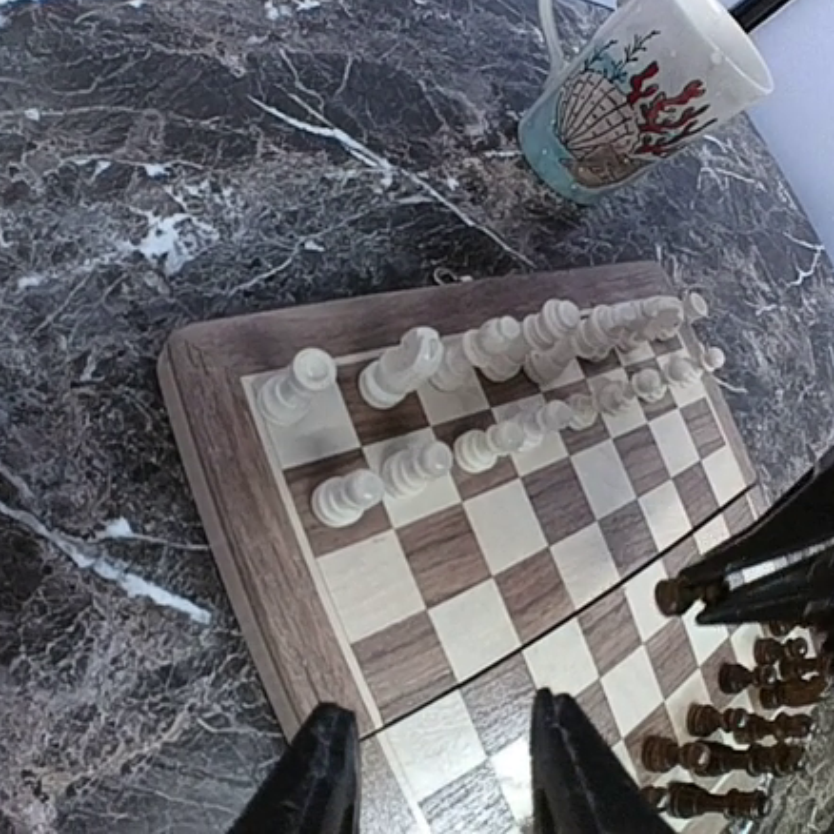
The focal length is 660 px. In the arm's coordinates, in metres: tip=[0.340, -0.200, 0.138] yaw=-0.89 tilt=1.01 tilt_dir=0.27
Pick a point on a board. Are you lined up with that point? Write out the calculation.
Board: at (377, 615)
Going straight down, the gripper lands at: (234, 698)
Gap right in the image ≈ 0.039 m
Gap up in the image ≈ 0.030 m
Image right, in the arm's axes = (cos(yaw), sin(yaw)) = (cos(-0.89), sin(-0.89)) = (0.629, -0.777)
Image up, in the arm's axes = (-sin(yaw), cos(yaw)) = (0.777, 0.629)
Move = gap right × image right + gap up × image up = 0.039 × (0.629, -0.777) + 0.030 × (0.777, 0.629) = (0.048, -0.011) m
New position = tip + move = (0.340, -0.200) + (0.048, -0.011) = (0.388, -0.211) m
Length of the move = √(0.048² + (-0.011)²) = 0.049 m
Lined up (within 0.02 m)? 0.049 ≥ 0.02, so no
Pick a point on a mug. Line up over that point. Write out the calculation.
Mug: at (669, 67)
Going straight down, the gripper lands at: (234, 698)
Gap right in the image ≈ 0.144 m
Gap up in the image ≈ 0.278 m
Image right, in the arm's axes = (cos(yaw), sin(yaw)) = (cos(-0.89), sin(-0.89)) = (0.629, -0.777)
Image up, in the arm's axes = (-sin(yaw), cos(yaw)) = (0.777, 0.629)
Move = gap right × image right + gap up × image up = 0.144 × (0.629, -0.777) + 0.278 × (0.777, 0.629) = (0.307, 0.063) m
New position = tip + move = (0.340, -0.200) + (0.307, 0.063) = (0.647, -0.137) m
Length of the move = √(0.307² + 0.063²) = 0.313 m
Lined up to begin with (within 0.02 m)? 0.313 ≥ 0.02, so no
